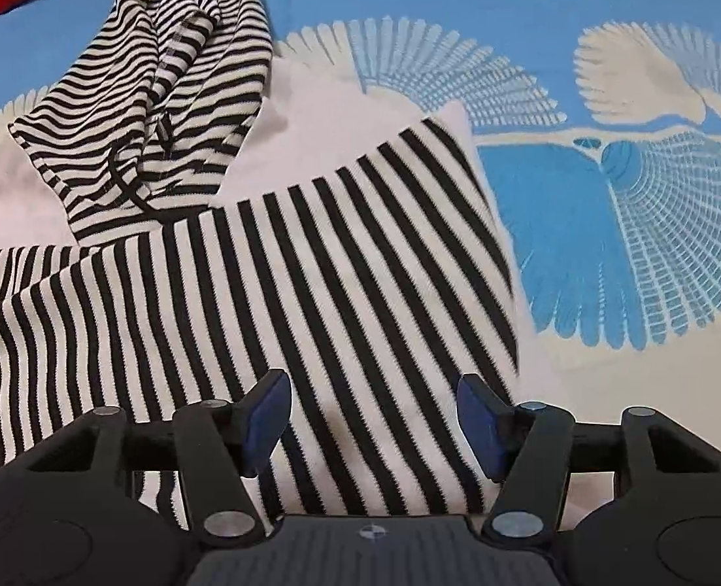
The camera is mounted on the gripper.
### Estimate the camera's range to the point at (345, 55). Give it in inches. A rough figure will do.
14 in.

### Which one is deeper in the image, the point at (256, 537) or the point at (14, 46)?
The point at (14, 46).

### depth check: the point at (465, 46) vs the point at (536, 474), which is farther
The point at (465, 46).

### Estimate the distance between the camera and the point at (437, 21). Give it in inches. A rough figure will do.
15 in.

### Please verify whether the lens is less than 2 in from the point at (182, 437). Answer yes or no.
No.

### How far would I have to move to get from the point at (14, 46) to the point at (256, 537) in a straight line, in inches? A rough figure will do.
27 in.

